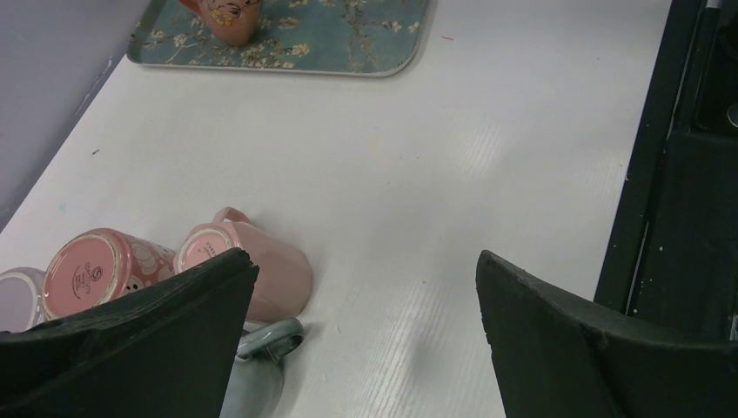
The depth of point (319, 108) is 45 cm.
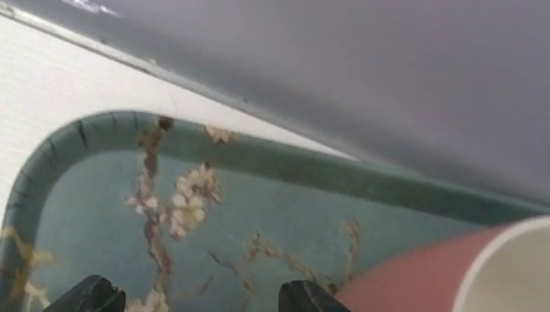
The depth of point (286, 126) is 26 cm.
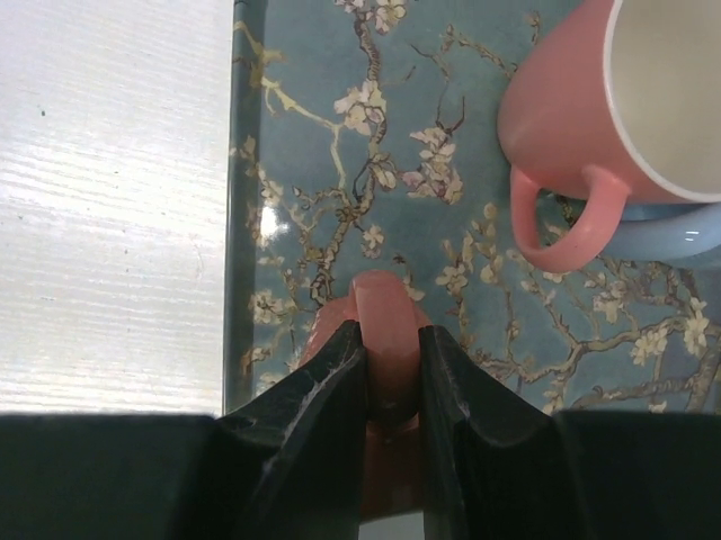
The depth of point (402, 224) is 23 cm.
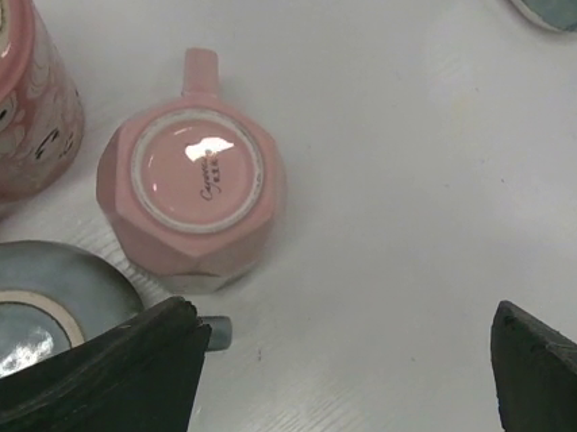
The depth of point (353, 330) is 33 cm.
